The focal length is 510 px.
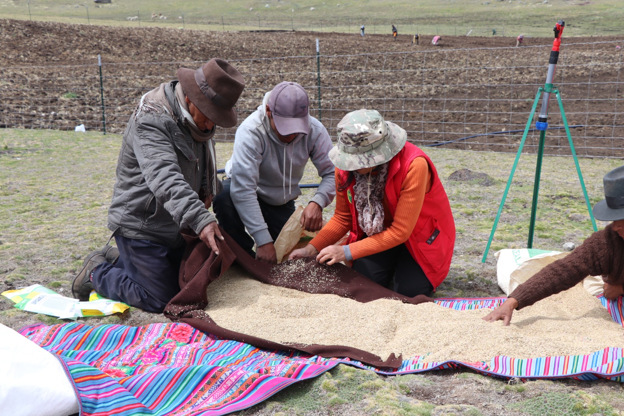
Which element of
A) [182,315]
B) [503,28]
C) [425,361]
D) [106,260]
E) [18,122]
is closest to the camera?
[425,361]

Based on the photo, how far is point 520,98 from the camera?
10.5 meters

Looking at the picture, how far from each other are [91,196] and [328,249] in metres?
3.27

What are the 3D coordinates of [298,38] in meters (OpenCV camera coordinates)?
(-0.57, -7.03, 21.17)

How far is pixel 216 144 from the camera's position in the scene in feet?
27.4

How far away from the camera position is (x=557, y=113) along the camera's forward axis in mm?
9703

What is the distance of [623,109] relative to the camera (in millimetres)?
9273

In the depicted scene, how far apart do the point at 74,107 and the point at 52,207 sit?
6.26 m

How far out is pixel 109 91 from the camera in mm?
11242

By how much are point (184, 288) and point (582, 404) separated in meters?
1.91

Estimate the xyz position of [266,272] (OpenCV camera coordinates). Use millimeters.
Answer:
(-283, 399, 3152)

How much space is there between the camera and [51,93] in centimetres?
1105

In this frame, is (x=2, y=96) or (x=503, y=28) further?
(x=503, y=28)

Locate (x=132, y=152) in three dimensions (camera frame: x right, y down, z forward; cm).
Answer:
(-101, -32, 288)

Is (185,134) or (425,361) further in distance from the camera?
(185,134)

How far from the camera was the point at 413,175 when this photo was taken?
2.76 meters

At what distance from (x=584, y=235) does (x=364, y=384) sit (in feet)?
9.11

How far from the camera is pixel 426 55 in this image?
16.3 m

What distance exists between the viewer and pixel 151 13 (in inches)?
1713

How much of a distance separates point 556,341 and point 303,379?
1158 millimetres

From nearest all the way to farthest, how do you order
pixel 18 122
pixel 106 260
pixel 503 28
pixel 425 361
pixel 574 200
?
1. pixel 425 361
2. pixel 106 260
3. pixel 574 200
4. pixel 18 122
5. pixel 503 28

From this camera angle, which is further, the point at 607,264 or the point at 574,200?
the point at 574,200

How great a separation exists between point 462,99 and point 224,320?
24.3 feet
